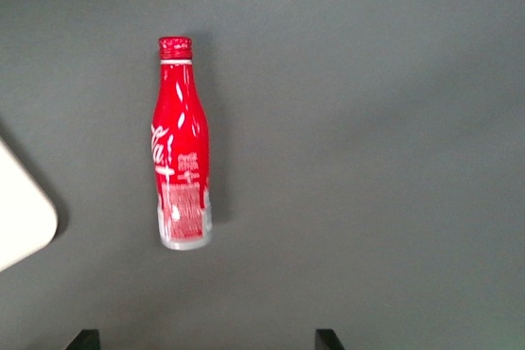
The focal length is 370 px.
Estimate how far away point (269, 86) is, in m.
0.338
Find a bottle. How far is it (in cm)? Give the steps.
Pixel: (179, 128)
Opposite edges: (176, 36), (183, 249)
Span in the image = √((183 − 176)² + (249 − 36)²) = 213 px
Actual span ≈ 18.2 cm
Distance = focal length × actual span / span in the image = 370 × 18.2 / 213 = 31.6 cm
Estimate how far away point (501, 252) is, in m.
0.421
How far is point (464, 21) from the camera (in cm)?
32.6
